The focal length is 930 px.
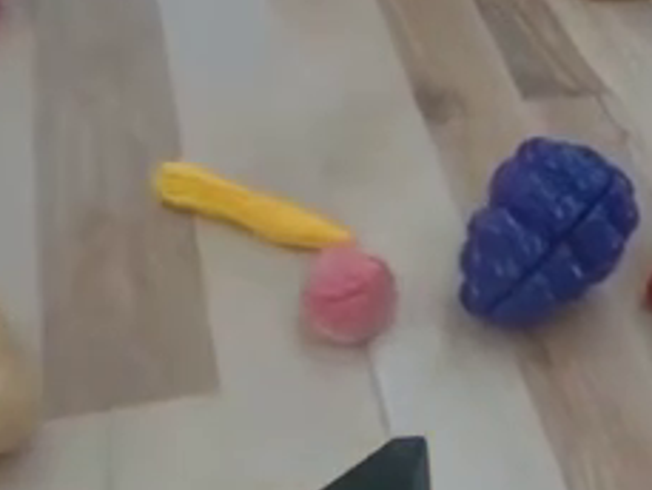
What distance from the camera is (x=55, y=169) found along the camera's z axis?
1.096 feet

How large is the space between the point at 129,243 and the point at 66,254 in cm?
1.8

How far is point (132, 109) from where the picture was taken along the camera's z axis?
0.356 meters

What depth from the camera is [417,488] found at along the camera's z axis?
93 millimetres

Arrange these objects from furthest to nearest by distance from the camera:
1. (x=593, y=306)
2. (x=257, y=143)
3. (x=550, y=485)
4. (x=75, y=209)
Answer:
1. (x=257, y=143)
2. (x=75, y=209)
3. (x=593, y=306)
4. (x=550, y=485)

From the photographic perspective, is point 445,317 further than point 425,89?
No

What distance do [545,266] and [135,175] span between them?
14.4 centimetres

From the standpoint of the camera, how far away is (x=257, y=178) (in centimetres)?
33.5

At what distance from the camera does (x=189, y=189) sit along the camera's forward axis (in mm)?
318

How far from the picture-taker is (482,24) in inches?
15.95

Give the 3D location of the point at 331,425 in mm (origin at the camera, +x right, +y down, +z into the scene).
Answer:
(2, 52, 268)

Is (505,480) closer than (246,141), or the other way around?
(505,480)

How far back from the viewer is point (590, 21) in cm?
41.1

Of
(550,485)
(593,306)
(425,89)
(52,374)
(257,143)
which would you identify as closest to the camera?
(550,485)

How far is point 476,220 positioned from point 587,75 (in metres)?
0.133

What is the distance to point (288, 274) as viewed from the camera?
30.6cm

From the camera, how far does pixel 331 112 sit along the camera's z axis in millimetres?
361

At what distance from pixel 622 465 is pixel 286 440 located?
0.319 feet

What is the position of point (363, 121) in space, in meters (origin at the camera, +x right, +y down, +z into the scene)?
(0.015, -0.046, 0.357)

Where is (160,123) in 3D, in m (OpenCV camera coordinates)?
(-0.056, -0.042, 0.352)

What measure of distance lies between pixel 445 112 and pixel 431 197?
0.048 meters

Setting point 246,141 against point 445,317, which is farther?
point 246,141

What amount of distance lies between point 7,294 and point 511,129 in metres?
0.185
